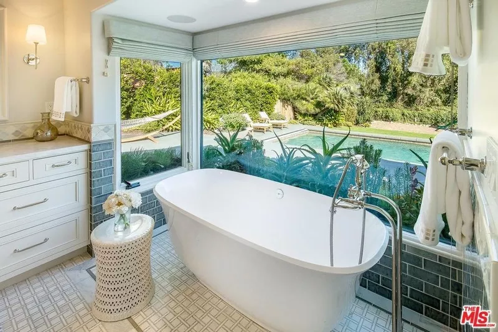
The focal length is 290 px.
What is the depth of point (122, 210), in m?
2.10
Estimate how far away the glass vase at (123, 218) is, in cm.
212.7
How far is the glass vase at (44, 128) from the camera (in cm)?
268.0
